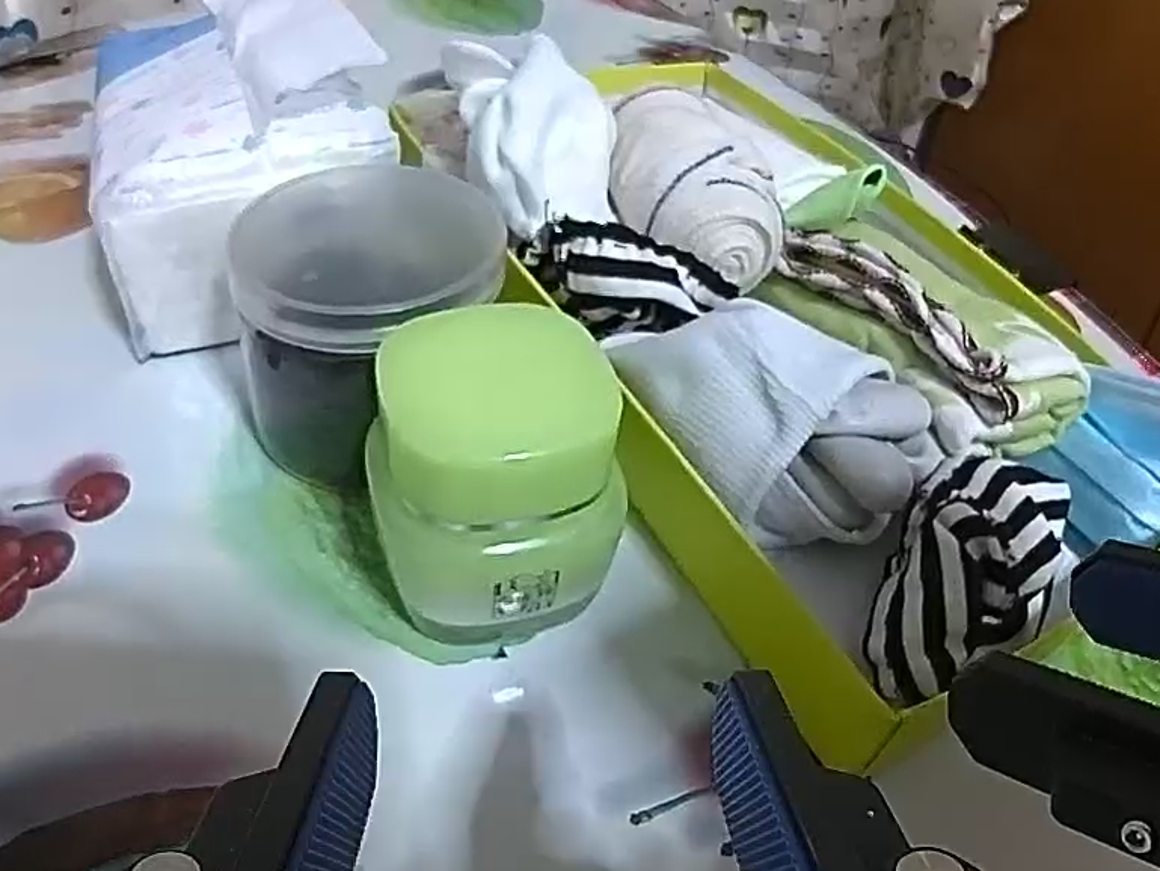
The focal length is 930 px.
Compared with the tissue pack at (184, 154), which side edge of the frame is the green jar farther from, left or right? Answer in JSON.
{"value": "left"}
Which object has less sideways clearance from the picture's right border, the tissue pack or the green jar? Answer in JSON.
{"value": "the green jar"}
